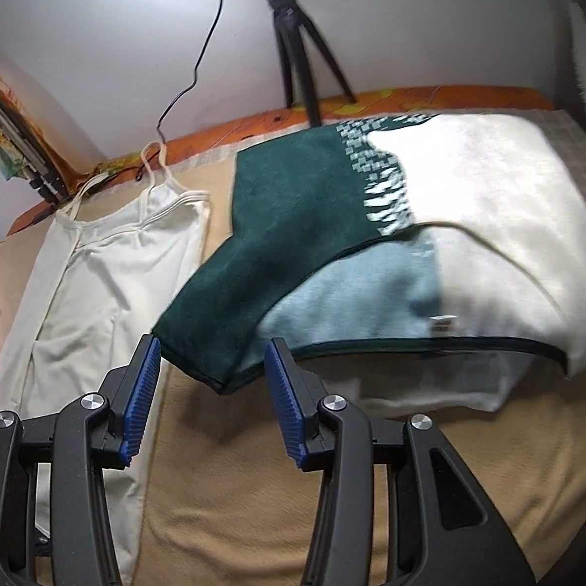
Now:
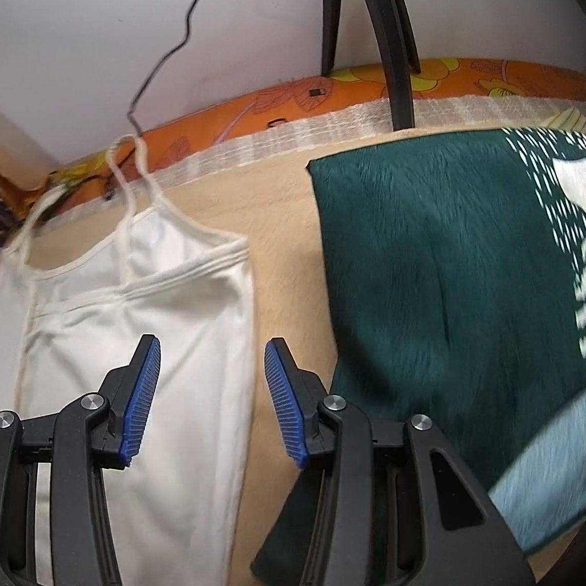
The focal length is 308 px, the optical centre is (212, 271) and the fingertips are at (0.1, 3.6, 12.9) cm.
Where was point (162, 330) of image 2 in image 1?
[158, 239]
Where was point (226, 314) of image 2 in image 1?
[191, 226]
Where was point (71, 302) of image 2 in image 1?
[105, 234]
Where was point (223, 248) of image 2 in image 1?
[196, 196]
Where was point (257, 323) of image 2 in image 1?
[207, 231]
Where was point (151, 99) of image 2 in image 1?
[171, 119]
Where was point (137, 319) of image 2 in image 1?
[145, 237]
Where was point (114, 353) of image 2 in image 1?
[129, 255]
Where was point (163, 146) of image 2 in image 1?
[178, 151]
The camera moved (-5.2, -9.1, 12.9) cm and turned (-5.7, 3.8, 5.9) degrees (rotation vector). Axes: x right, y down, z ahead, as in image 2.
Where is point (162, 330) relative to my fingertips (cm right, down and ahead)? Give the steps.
Same point in image 1: (158, 239)
Lens distortion: small
With the camera's turn undone = (158, 239) rotated by (5.7, -3.8, -5.9) degrees = (131, 214)
Parallax in y = 214 - 330 = -116 px
Pixels from centre = 214 - 271 = -57 px
Depth = (focal length * move down - pixels from centre * move ahead) / parallax = (308 * (-9.1) - (-57) * 12.9) / (-116) = (-2802.8 - (-735.3)) / (-116) = -2067.5 / (-116) = 17.8 cm
Right of the camera = (x - centre x) * depth / focal length = (162 - 212) * 17.8 / 308 = -2.9 cm
Down from the camera = (y - centre y) * depth / focal length = (330 - 271) * 17.8 / 308 = 3.4 cm
Offset = (right, down, depth) - fingertips = (-2.9, 3.4, 17.8) - (0.1, 3.6, 12.9) = (-3.0, -0.2, 4.9) cm
Would closing now pinch that exact spot? no
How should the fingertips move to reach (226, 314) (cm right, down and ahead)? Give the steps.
Same point in image 1: (191, 226)
Lens distortion: small
With the camera's turn undone = (191, 226) rotated by (5.7, -3.8, -5.9) degrees = (164, 197)
Parallax in y = 197 - 314 = -117 px
Pixels from centre = 197 - 271 = -74 px
Depth = (focal length * move down - pixels from centre * move ahead) / parallax = (308 * (-9.1) - (-74) * 12.9) / (-117) = (-2802.8 - (-954.6)) / (-117) = -1848.2 / (-117) = 15.8 cm
Right of the camera = (x - centre x) * depth / focal length = (226 - 212) * 15.8 / 308 = 0.7 cm
Down from the camera = (y - centre y) * depth / focal length = (314 - 271) * 15.8 / 308 = 2.2 cm
Offset = (right, down, depth) - fingertips = (0.7, 2.2, 15.8) - (0.1, 3.6, 12.9) = (0.6, -1.4, 2.9) cm
Would closing now pinch that exact spot? no
